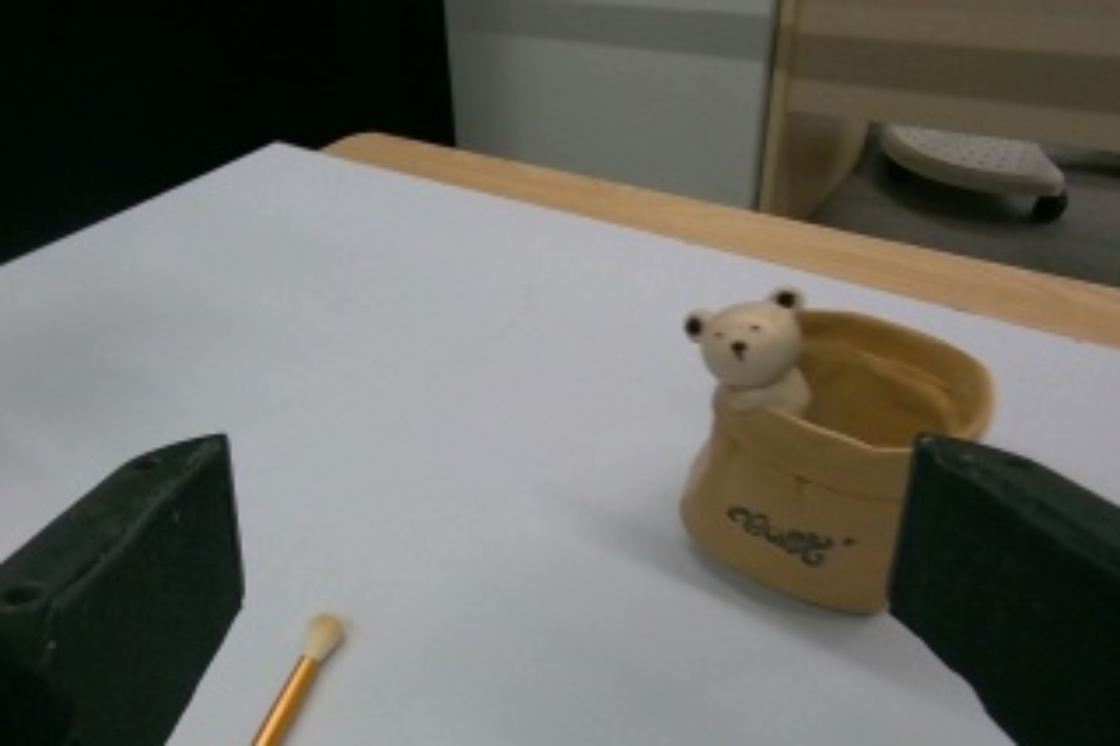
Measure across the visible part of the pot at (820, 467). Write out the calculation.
Real span ≈ 9.6 cm
Opposite edges: (767, 586), (858, 313)
Span in the image = √((858 − 767)² + (586 − 313)²) = 288 px
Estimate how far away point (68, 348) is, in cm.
43.5
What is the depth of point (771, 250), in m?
0.474
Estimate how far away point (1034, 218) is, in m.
1.635
